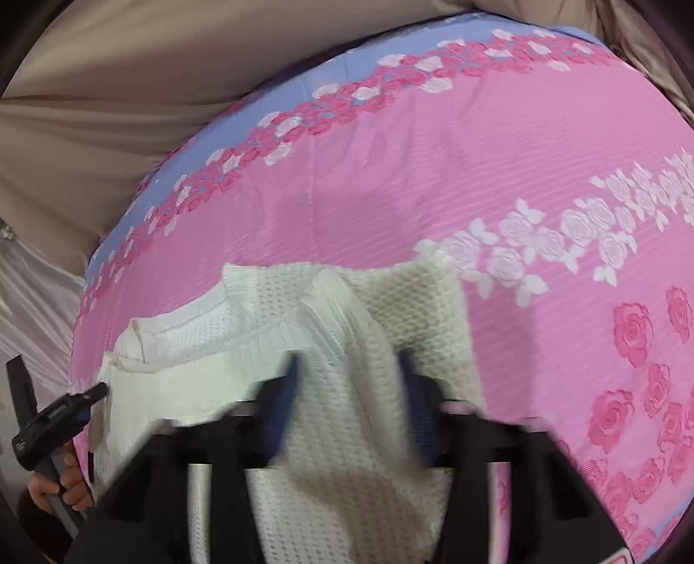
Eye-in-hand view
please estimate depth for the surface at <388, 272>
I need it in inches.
5.5
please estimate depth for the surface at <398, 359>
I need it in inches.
4.5
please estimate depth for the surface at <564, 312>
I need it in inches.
4.2
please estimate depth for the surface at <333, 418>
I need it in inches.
4.5
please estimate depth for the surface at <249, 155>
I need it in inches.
11.2
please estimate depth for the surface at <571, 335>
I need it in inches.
4.0
